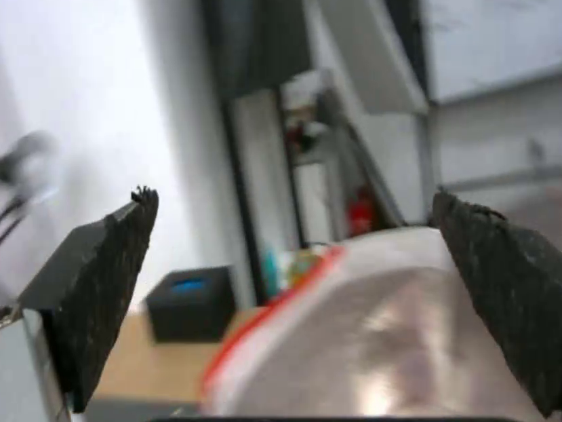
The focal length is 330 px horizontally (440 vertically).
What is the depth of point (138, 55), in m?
0.77
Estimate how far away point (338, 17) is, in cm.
158.5
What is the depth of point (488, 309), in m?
0.09
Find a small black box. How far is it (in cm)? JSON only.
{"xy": [190, 306], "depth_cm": 75.8}
